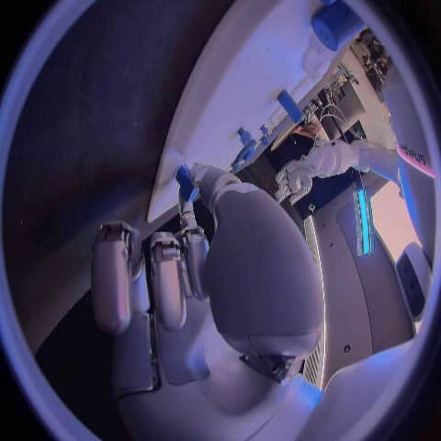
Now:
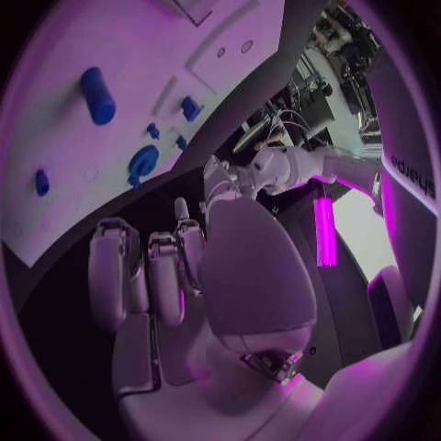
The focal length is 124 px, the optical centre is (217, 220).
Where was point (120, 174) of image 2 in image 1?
[232, 158]
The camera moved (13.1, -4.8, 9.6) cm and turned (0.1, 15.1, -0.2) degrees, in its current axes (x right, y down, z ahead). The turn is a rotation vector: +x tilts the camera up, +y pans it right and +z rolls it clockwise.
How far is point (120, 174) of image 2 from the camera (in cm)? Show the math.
Same point in image 1: (232, 158)
Lens distortion: too large to triangulate
Estimated depth ≈ 17.0 cm
